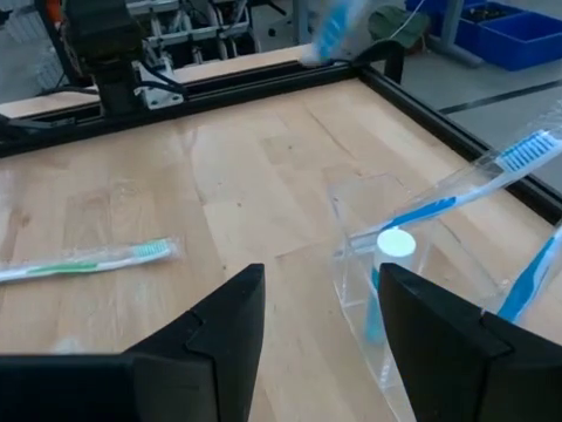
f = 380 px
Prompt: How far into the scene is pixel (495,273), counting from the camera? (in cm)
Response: 31.5 cm.

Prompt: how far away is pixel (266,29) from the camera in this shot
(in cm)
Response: 312.2 cm.

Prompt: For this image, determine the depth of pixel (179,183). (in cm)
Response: 43.4 cm.

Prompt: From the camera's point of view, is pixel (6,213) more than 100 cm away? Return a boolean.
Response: False

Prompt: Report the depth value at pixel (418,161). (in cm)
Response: 43.8 cm.

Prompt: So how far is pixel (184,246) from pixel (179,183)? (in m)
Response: 0.102 m.

